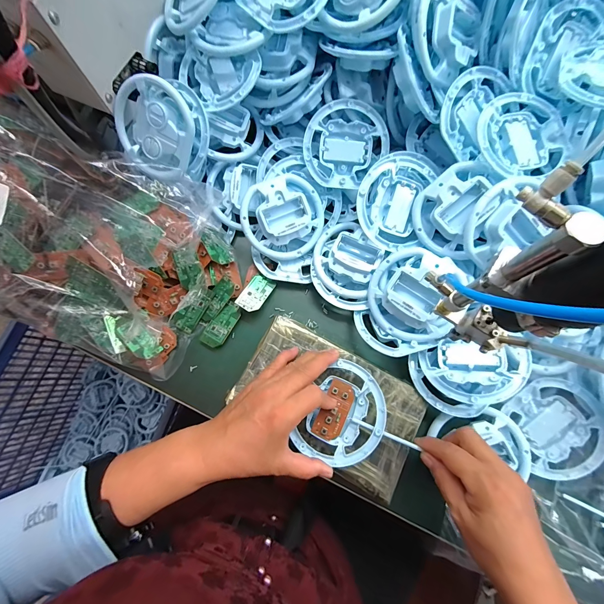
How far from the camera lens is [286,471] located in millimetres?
279

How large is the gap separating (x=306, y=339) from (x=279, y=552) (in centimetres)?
21.7

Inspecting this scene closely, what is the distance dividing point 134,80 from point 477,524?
1.762 ft

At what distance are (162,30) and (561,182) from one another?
464 mm

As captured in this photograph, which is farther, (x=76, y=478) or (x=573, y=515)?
(x=573, y=515)

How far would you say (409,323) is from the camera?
335 mm

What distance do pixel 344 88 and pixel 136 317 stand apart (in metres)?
0.377

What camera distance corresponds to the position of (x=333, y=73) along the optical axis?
1.239ft

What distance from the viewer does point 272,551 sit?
29.8 cm

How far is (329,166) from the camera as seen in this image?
384 millimetres

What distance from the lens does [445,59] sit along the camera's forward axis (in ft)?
1.050

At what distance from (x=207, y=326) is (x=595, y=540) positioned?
49.4 cm

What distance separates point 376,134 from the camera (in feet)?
1.232

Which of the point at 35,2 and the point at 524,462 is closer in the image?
the point at 35,2

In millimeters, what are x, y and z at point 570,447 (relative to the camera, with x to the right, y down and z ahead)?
(295, 160, 328)

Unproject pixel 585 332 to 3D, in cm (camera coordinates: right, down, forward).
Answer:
(30.4, 3.3, 32.0)

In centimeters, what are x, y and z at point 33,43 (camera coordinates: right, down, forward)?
(-25.1, -24.1, 27.9)

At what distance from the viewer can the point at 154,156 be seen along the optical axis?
367mm

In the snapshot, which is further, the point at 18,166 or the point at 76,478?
the point at 18,166

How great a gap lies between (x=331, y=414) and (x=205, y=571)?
0.161 meters

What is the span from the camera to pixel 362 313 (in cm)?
36.6
